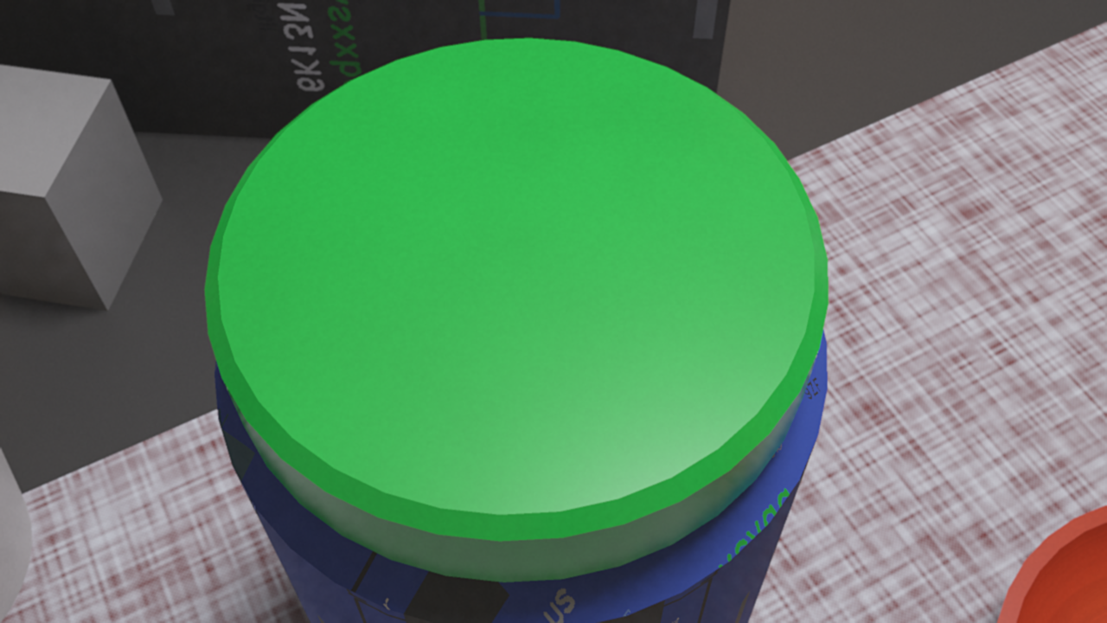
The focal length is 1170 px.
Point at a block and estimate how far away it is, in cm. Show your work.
Position in the image: (68, 189)
Edge pixels: (81, 76), (81, 305)
Span in the image = 305 - 76 = 229 px
Real span ≈ 5.3 cm
Distance = focal length · real span / span in the image = 1170 · 5.3 / 229 = 27.1 cm
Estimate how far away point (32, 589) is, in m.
0.236
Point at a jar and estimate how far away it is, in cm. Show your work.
Position in the image: (521, 342)
Edge pixels: (207, 330), (823, 330)
Span in the image = 823 - 207 = 616 px
Real span ≈ 7.0 cm
Distance = focal length · real span / span in the image = 1170 · 7.0 / 616 = 13.3 cm
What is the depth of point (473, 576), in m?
0.128
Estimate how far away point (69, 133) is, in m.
0.253
